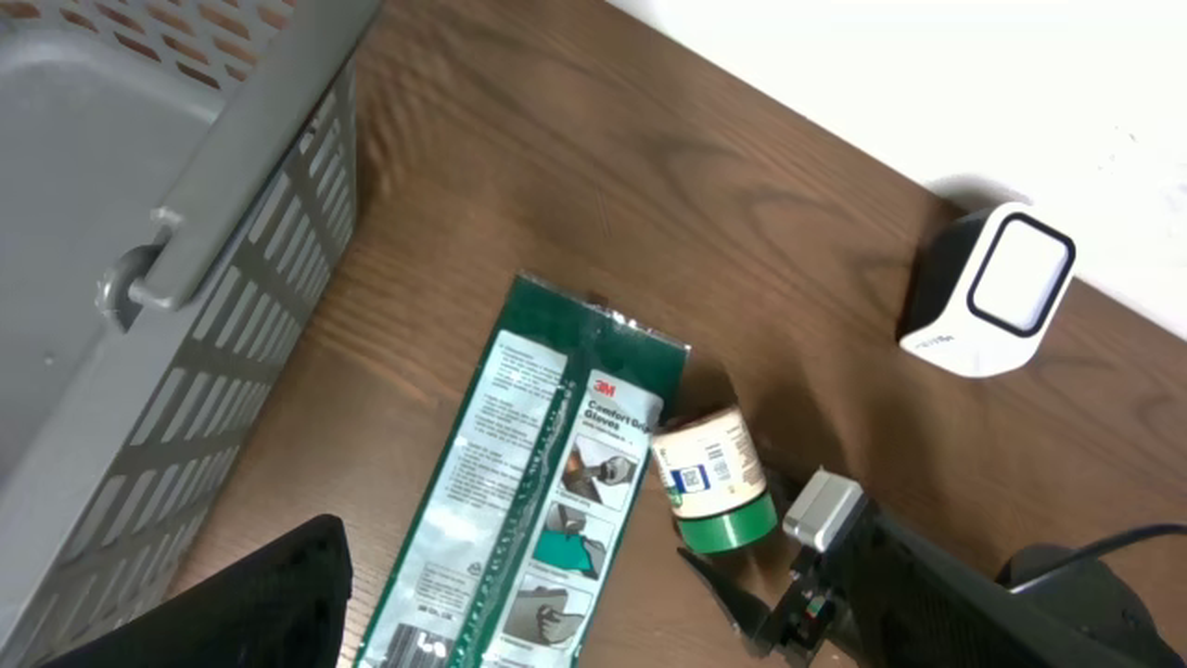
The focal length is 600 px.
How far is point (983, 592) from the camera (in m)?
0.067
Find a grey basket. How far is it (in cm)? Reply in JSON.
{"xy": [178, 203], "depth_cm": 13.6}
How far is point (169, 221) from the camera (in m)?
0.135
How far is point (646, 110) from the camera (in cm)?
48.7
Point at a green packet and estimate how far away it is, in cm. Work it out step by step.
Location: (509, 550)
Opposite edges: (436, 468), (618, 542)
Span in pixels = √((618 − 436)² + (542 − 468)²) = 196 px
Actual span ≈ 13.4 cm
Distance = focal length × actual span / span in pixels = 600 × 13.4 / 196 = 41.0 cm
